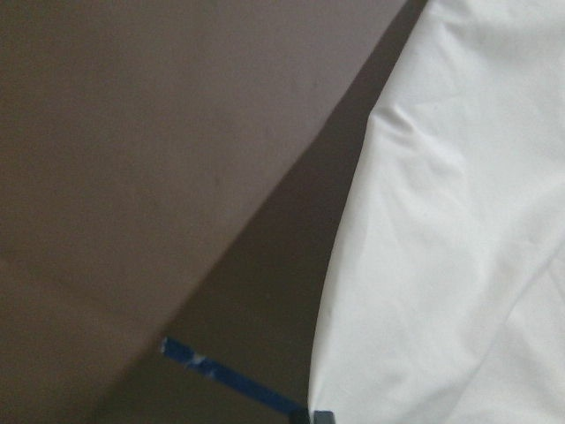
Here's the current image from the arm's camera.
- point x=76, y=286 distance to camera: 22 centimetres
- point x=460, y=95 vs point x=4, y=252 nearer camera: point x=4, y=252
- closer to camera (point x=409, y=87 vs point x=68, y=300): point x=68, y=300
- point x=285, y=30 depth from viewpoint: 23 centimetres
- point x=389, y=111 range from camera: 25 centimetres
